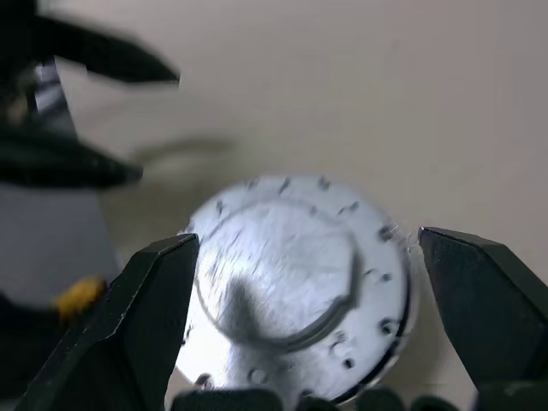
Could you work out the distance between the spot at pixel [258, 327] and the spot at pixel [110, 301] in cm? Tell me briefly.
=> Straight line: 5.0 centimeters.
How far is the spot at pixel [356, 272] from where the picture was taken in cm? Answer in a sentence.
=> It's roughly 10.5 centimeters from the lens.
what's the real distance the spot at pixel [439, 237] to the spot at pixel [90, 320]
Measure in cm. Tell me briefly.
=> Somewhere around 8.3 centimeters.
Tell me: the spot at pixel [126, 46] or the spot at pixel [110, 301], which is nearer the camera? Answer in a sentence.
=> The spot at pixel [110, 301] is nearer the lens.
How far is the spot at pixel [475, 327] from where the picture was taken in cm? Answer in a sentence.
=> It's 7.3 centimeters away.
